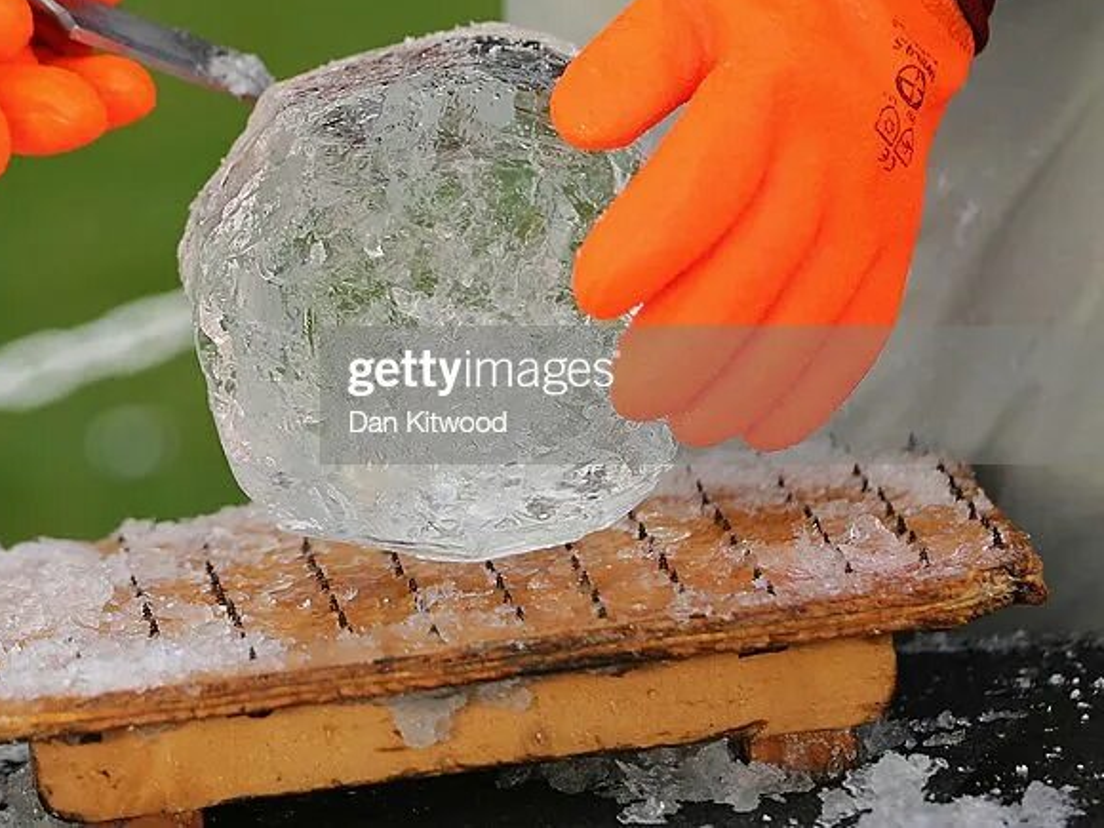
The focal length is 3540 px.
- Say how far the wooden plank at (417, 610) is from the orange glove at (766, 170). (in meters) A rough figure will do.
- 0.20 meters
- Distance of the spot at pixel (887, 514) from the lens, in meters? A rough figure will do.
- 1.30 meters
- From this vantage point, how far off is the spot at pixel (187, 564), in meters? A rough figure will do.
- 1.32 meters
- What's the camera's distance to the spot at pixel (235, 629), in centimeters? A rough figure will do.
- 126 centimeters
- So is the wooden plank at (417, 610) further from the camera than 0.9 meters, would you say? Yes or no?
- yes
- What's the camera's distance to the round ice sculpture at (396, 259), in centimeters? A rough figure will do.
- 125 centimeters
